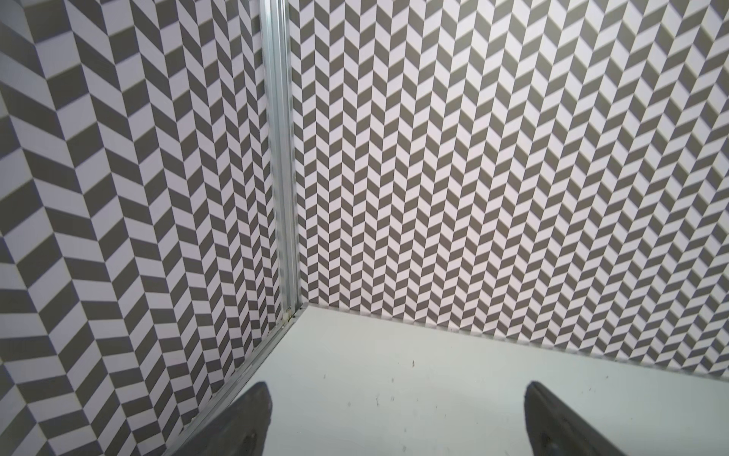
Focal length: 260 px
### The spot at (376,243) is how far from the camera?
I'd estimate 0.514 m.

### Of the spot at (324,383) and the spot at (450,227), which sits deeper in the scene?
That would be the spot at (450,227).

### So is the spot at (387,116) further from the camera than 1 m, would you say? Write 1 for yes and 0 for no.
0

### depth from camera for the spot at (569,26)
Maybe 0.362 m.

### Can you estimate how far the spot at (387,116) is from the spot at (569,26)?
I get 0.280 m.

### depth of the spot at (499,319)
About 0.526 m.

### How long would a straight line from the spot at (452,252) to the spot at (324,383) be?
Looks like 0.310 m.

